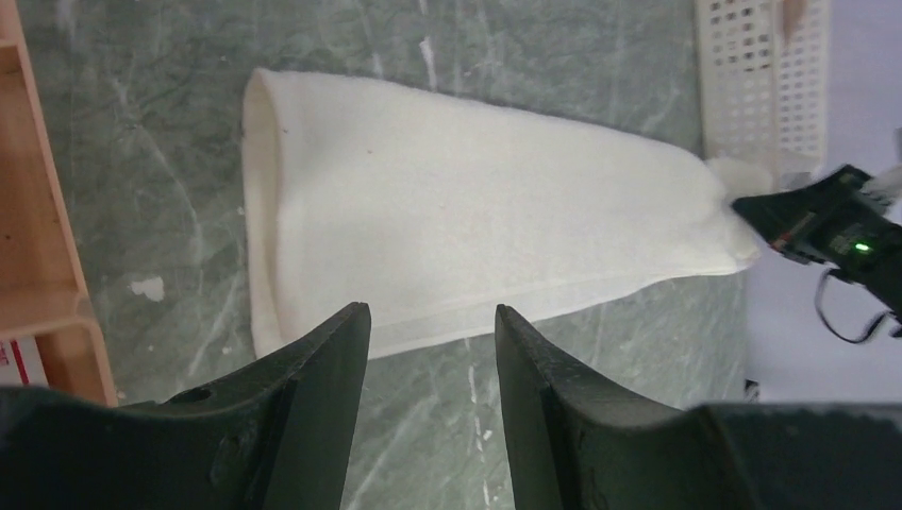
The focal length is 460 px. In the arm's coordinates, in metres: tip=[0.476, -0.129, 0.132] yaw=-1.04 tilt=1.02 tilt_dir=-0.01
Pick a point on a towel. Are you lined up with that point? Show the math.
Towel: at (439, 206)
Going straight down, the gripper lands at: (288, 276)
Gap right in the picture ~ 0.103 m
Gap up in the picture ~ 0.041 m
Picture right, in the arm's axes = (cos(yaw), sin(yaw)) = (cos(-1.04), sin(-1.04)) = (0.506, -0.862)
Picture up, in the arm's axes = (-sin(yaw), cos(yaw)) = (0.862, 0.506)
Move = gap right * picture right + gap up * picture up = 0.103 * (0.506, -0.862) + 0.041 * (0.862, 0.506) = (0.087, -0.068) m
Target = tip + move = (0.476, -0.129) + (0.087, -0.068) = (0.563, -0.197) m
Length of the move = sqrt(0.087**2 + (-0.068)**2) = 0.110 m
Lined up (within 0.02 m)? 0.110 >= 0.02, so no
